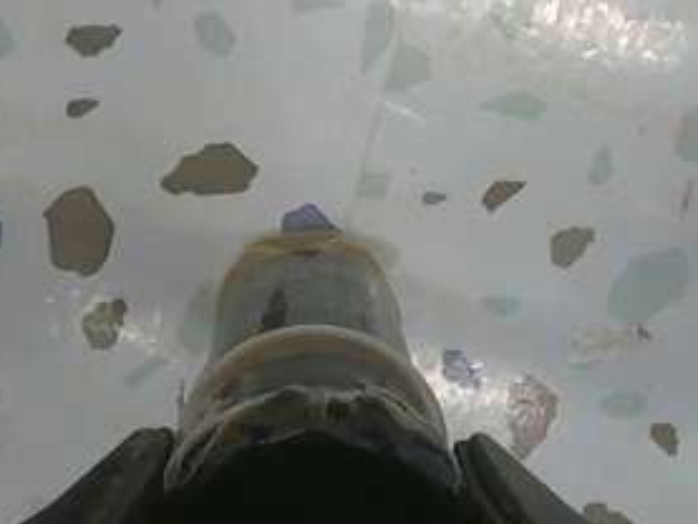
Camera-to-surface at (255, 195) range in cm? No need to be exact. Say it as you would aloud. twenty-one centimetres
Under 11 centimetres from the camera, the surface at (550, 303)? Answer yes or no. no
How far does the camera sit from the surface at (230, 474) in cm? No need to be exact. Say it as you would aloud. twelve centimetres
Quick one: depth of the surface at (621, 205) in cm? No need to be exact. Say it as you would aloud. twenty-three centimetres
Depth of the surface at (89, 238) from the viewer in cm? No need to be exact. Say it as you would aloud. twenty-one centimetres
